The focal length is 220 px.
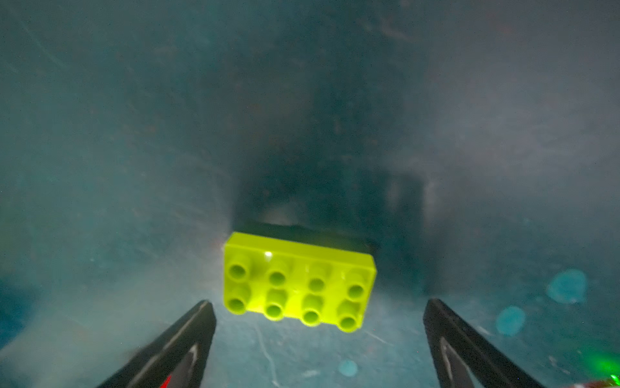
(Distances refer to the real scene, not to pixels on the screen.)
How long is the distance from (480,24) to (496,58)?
0.038ft

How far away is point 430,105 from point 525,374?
7.6 centimetres

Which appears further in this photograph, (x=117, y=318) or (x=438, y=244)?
(x=117, y=318)

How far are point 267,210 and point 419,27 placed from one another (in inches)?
3.21

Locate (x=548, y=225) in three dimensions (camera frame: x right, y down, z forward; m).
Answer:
(0.098, 0.013, 0.090)

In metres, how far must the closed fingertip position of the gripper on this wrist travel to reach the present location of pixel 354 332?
0.032

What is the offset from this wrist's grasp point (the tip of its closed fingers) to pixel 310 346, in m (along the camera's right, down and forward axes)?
(-0.002, 0.027, 0.021)

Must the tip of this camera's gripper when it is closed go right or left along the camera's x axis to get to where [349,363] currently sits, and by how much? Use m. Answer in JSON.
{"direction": "right", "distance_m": 0.020}

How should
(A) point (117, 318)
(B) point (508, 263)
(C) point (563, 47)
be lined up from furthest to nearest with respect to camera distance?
(A) point (117, 318) → (B) point (508, 263) → (C) point (563, 47)

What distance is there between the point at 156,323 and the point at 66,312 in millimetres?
49

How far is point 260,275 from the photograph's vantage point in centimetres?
9.0

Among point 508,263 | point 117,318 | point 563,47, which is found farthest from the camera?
point 117,318

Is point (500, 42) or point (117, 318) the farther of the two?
point (117, 318)

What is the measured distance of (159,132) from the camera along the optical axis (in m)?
0.085

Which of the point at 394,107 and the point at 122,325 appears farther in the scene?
the point at 122,325

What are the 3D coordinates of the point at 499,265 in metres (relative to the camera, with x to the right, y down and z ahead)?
(0.083, 0.031, 0.097)

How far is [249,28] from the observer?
7.3cm

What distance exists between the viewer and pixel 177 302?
0.111 meters

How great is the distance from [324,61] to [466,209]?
78mm

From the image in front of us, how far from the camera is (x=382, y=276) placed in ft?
0.331

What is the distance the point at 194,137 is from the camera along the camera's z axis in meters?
0.085

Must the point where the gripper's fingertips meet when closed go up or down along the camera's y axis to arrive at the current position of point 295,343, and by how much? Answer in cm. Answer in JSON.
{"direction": "down", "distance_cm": 2.5}

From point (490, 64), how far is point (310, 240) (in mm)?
88

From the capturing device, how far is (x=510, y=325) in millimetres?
107

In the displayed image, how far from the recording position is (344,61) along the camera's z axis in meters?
0.075

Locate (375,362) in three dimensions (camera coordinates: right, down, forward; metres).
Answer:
(0.034, 0.087, 0.118)

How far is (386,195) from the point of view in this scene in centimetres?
8.9
